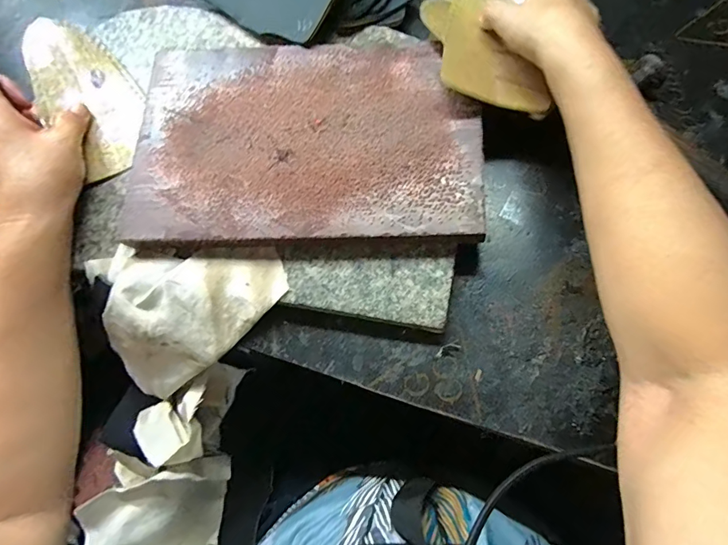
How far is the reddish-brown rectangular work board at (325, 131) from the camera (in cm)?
34.5
